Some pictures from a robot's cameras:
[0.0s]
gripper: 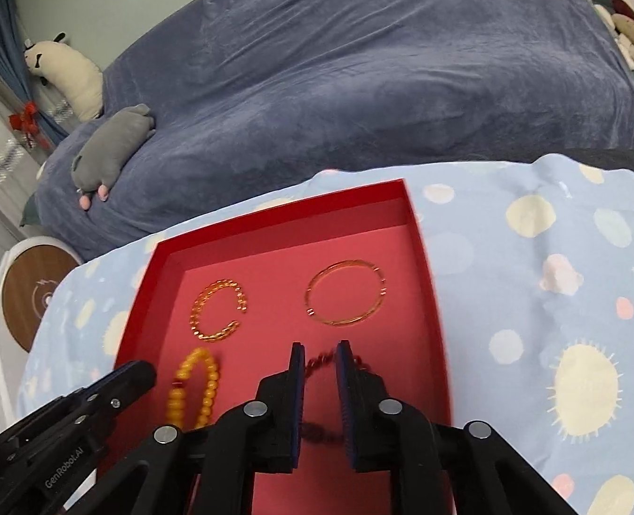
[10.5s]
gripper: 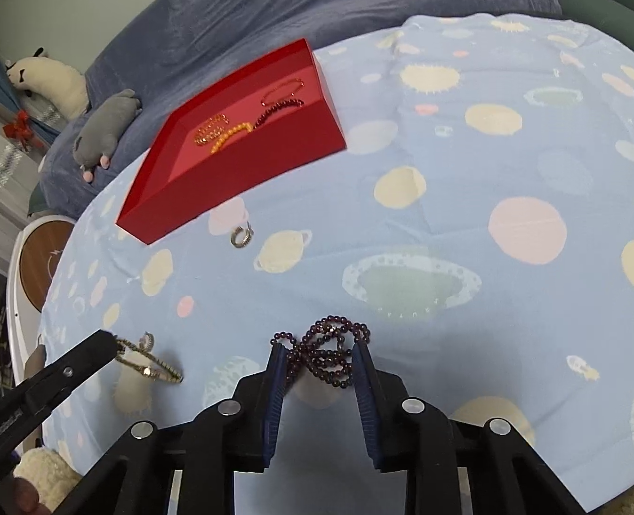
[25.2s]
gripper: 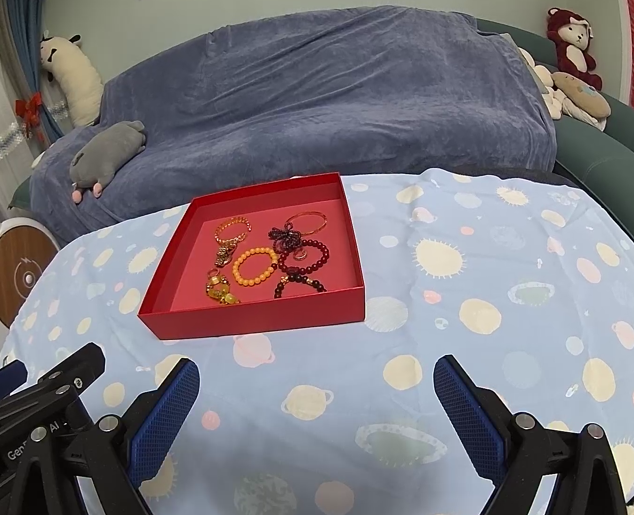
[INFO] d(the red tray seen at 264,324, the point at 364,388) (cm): 11.5
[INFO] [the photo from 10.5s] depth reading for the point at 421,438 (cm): 6.0
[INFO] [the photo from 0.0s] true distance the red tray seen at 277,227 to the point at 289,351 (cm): 10.4
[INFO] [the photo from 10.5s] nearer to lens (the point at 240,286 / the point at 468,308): point at 468,308
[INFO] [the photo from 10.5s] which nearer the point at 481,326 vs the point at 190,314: point at 481,326
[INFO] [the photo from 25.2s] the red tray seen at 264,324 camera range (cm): 28.0
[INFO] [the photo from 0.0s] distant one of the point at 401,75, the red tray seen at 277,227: point at 401,75
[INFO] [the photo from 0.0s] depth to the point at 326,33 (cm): 76.4
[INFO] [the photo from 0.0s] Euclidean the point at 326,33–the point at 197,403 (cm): 104.3
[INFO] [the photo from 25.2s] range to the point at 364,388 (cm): 23.0
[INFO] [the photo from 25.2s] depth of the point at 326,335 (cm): 27.8
